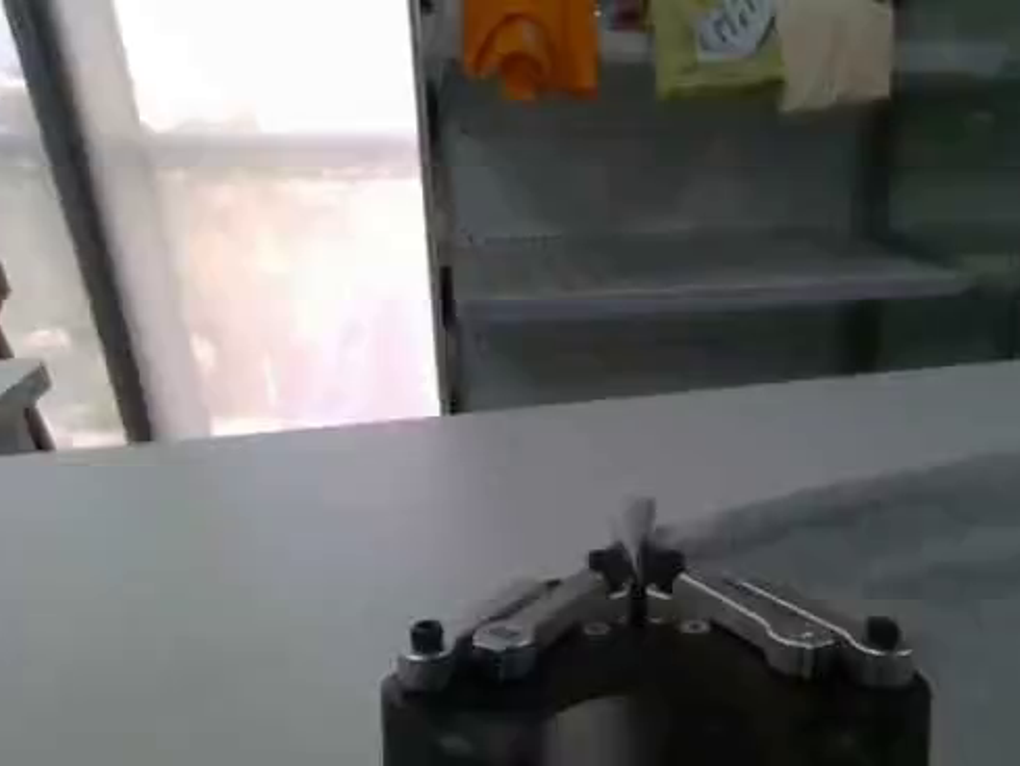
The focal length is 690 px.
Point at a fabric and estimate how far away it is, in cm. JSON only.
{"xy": [531, 38], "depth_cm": 89.3}
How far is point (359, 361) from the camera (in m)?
1.61
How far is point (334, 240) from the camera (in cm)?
150.5
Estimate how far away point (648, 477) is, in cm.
42.2
